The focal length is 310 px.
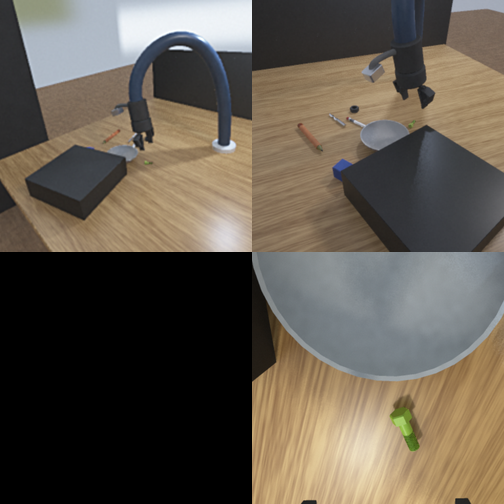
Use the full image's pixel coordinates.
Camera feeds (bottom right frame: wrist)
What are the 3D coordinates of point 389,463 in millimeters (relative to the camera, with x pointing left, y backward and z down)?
(-9, -237, 65)

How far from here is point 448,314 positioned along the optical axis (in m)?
0.173

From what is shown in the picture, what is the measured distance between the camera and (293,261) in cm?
17.1

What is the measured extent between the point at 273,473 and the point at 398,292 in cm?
17.5

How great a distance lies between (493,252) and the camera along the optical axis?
0.150 metres

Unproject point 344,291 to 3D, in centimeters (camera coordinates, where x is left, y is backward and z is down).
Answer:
(1.9, -18.4, -5.0)

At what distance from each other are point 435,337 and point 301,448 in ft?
0.445

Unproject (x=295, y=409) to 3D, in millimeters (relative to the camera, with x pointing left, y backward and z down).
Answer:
(58, -229, 23)

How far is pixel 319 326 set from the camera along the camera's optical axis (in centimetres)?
18.0

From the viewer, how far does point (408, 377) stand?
6.71 inches

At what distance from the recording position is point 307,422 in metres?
0.232

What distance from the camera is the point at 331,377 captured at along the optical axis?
0.214 meters

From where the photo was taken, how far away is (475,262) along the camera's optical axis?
15.9cm

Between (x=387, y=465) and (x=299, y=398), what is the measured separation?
0.272 feet

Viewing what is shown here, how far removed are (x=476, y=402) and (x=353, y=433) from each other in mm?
92

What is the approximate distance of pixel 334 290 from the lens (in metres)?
0.183
